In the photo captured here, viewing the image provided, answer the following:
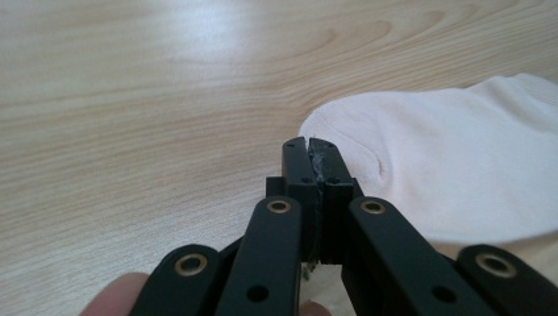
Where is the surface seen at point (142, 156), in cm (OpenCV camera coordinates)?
(-5.6, -0.1, 11.7)

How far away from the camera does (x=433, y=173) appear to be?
4.75 inches

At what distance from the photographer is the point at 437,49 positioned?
0.18 metres

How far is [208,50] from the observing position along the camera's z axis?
0.15 m

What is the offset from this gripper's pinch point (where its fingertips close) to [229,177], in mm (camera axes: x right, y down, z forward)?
(-30, 6, 7)

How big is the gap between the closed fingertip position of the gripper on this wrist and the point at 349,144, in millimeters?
23

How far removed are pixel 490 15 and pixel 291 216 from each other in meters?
0.24

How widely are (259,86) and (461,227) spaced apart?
0.348ft

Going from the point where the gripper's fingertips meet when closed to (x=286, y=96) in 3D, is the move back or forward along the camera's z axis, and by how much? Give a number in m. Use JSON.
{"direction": "forward", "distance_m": 0.032}

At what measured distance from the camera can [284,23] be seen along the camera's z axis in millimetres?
171

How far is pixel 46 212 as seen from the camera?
101mm

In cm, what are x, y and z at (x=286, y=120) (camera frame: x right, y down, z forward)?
(0.3, -1.8, 13.6)

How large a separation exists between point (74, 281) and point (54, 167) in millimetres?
45

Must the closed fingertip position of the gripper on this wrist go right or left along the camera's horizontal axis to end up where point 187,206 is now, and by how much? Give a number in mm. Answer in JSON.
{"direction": "left", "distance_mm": 45}

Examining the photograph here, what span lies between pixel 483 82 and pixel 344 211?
0.15 metres

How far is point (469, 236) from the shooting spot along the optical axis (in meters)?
0.10

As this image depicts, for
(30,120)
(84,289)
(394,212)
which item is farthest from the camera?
(30,120)

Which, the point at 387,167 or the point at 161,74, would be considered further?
the point at 161,74

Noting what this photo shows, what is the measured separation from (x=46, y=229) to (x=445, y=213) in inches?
5.68

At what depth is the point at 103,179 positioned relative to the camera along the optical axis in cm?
11.0

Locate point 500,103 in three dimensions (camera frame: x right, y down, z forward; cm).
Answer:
(12.7, -3.2, 16.3)

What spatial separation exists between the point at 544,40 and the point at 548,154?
0.372 ft

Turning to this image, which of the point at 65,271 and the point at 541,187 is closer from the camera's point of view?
the point at 65,271

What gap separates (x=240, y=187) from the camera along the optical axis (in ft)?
0.38

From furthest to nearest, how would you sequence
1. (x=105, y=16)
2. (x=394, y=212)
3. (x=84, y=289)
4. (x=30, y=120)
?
(x=105, y=16), (x=30, y=120), (x=84, y=289), (x=394, y=212)

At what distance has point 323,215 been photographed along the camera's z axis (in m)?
0.08
